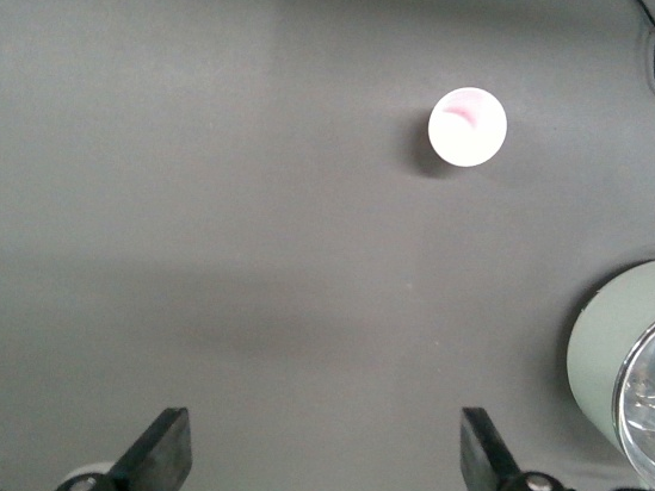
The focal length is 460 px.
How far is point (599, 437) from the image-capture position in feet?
1.943

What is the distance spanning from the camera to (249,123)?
554mm

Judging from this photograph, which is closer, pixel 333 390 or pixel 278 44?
pixel 278 44

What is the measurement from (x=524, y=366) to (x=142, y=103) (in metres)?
0.576

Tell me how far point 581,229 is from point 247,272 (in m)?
0.414

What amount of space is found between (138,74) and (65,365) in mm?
394

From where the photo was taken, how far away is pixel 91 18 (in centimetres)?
54.7

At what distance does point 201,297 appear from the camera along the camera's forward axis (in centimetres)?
59.7

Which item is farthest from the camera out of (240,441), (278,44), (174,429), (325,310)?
(240,441)

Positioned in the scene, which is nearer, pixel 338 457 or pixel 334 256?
pixel 334 256

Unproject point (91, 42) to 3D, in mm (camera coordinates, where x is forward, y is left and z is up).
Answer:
(551, 274, 236)

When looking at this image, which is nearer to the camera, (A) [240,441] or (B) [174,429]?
(B) [174,429]

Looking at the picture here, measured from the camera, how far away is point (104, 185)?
58.0cm

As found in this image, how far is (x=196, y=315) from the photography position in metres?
0.601

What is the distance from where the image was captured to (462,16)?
1.694 feet

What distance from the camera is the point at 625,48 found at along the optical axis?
1.667ft

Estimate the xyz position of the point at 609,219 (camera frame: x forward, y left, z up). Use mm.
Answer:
(542, -340, 31)

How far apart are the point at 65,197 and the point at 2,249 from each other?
0.369ft

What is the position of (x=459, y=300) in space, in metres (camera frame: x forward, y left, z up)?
(0.573, -0.167, -0.070)

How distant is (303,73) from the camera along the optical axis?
1.770 ft

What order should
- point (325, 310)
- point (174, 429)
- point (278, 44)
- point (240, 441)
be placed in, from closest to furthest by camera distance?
point (174, 429)
point (278, 44)
point (325, 310)
point (240, 441)

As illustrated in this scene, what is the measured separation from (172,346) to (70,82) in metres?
0.344

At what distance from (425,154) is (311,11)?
20.6 centimetres
